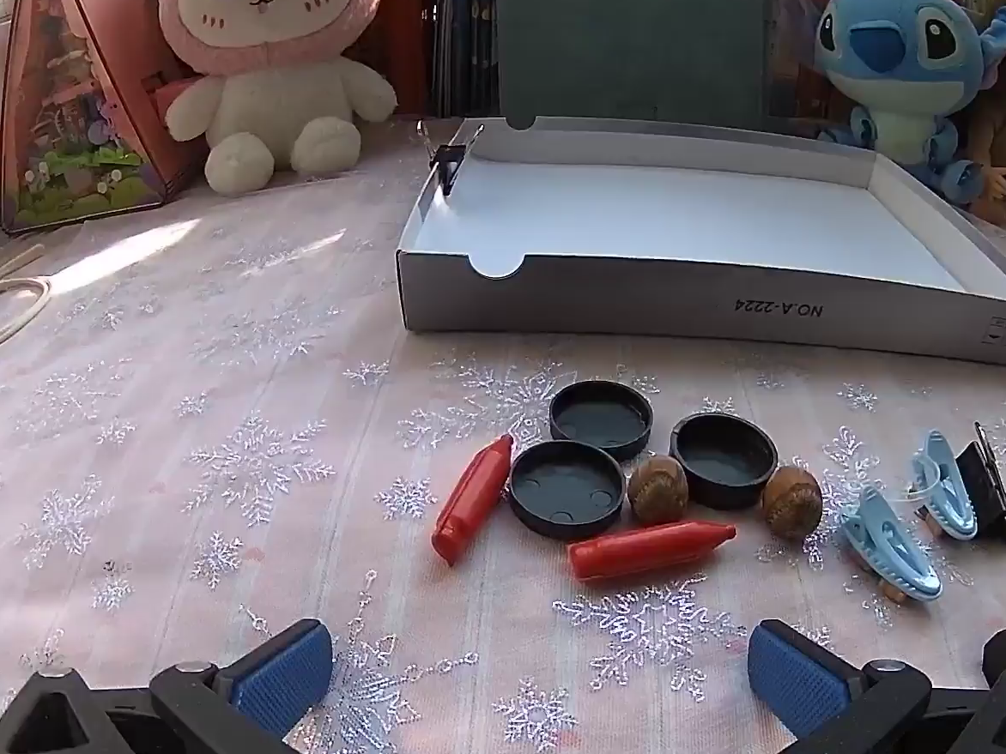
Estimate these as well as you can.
Suppose the black binder clip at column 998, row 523 is pushed on its right side, camera view. Does it slide toward the black puck-like cap at column 564, row 485?
yes
Rotate this picture by 180°. Which side is the black binder clip on relative to the black puck-like cap at column 564, row 485, right or left?
left
